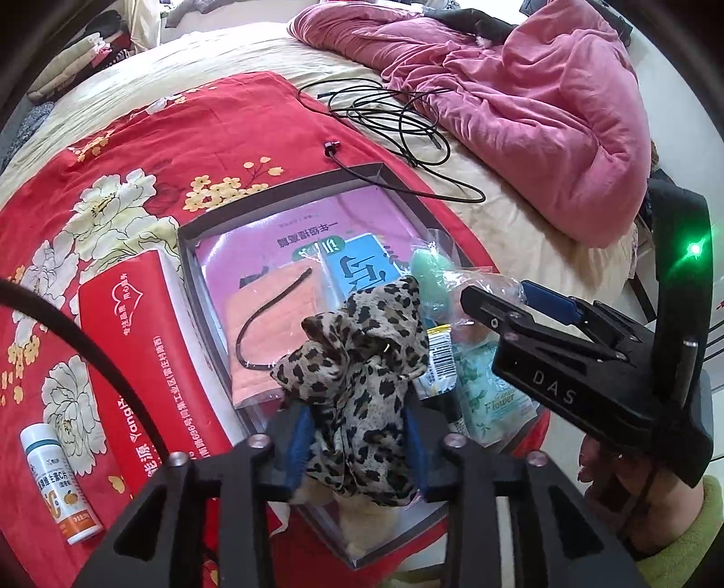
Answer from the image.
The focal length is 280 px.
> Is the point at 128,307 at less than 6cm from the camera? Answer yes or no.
no
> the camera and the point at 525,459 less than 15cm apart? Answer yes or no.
yes
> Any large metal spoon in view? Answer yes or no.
no
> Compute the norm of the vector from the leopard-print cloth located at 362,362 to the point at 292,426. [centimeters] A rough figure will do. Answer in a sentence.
The distance of the leopard-print cloth located at 362,362 from the point at 292,426 is about 4cm.
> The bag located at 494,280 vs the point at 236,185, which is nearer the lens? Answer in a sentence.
In the depth comparison of the bag located at 494,280 and the point at 236,185, the closer one is the bag located at 494,280.
